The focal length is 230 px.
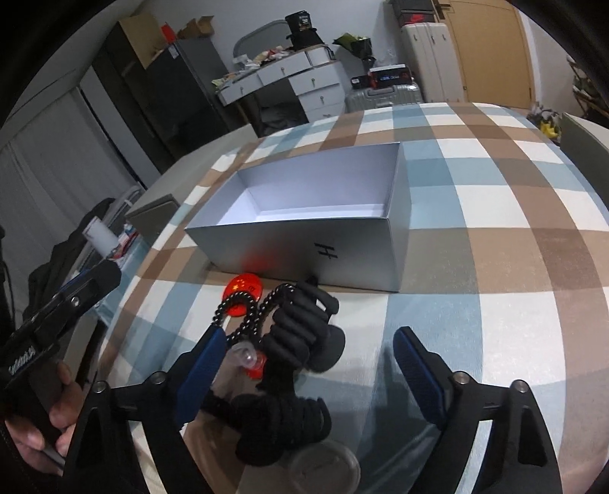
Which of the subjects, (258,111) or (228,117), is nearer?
(228,117)

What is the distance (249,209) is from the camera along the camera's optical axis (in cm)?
26.9

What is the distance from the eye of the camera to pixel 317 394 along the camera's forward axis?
4.96 inches

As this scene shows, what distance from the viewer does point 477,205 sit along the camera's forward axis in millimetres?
168

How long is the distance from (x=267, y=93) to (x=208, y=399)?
2.346 m

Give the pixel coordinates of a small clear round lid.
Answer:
[324,469]

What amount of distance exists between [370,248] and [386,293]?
4.4 cm

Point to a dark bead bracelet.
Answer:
(247, 308)

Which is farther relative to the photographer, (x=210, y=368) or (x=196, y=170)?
(x=196, y=170)

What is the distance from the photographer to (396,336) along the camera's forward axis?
0.108 meters

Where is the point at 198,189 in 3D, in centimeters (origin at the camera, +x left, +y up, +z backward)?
(25.3, 16.8, -46.7)

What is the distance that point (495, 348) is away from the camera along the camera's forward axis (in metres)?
0.099

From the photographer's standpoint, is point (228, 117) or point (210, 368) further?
point (228, 117)

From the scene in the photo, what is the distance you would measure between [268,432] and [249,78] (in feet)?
6.362

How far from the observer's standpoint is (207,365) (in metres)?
0.087

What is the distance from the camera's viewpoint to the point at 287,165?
215 millimetres

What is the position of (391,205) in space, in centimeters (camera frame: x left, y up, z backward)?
(-4.1, 3.0, -11.3)

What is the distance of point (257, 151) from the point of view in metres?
0.494

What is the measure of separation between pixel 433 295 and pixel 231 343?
0.142 metres
